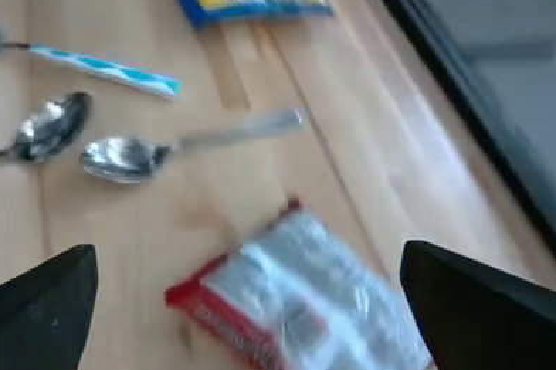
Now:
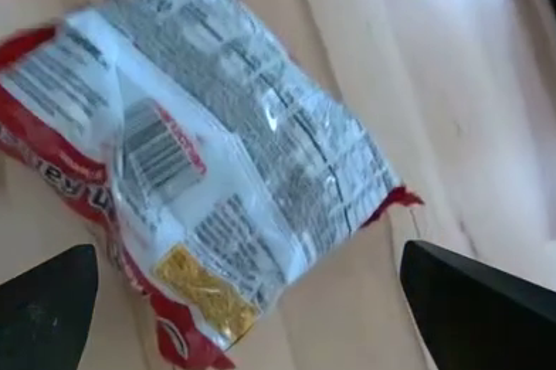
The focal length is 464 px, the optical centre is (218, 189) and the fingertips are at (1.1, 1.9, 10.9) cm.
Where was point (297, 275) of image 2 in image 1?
out of view
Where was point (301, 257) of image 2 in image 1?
out of view
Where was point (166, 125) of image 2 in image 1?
[307, 308]
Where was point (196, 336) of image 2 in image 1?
out of view
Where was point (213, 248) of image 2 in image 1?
out of view
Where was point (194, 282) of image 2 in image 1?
out of view
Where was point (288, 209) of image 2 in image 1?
[380, 356]
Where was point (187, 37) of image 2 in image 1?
[310, 258]
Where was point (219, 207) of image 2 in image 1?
[341, 356]
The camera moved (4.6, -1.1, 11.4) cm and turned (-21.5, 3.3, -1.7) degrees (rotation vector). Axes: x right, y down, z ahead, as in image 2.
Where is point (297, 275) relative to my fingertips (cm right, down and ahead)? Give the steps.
In image 1: out of view, so can't triangulate
Depth ≈ 14.5 cm
Right of the camera = (x - centre x) · depth / focal length = (297 - 218) · 14.5 / 464 = 2.5 cm
Down from the camera = (y - centre y) · depth / focal length = (275 - 189) · 14.5 / 464 = 2.7 cm
From the fingertips = (right, down, depth) - fingertips = (2.5, 2.7, 14.5) - (1.1, 1.9, 10.9) = (1.4, 0.8, 3.6) cm
Would the fingertips close on that exact spot? no
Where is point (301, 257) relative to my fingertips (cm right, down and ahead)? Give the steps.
In image 1: out of view, so can't triangulate
Depth ≈ 14.4 cm
Right of the camera = (x - centre x) · depth / focal length = (301 - 218) · 14.4 / 464 = 2.6 cm
Down from the camera = (y - centre y) · depth / focal length = (257 - 189) · 14.4 / 464 = 2.1 cm
From the fingertips = (right, down, depth) - fingertips = (2.6, 2.1, 14.4) - (1.1, 1.9, 10.9) = (1.5, 0.2, 3.5) cm
Would the fingertips close on that exact spot? no
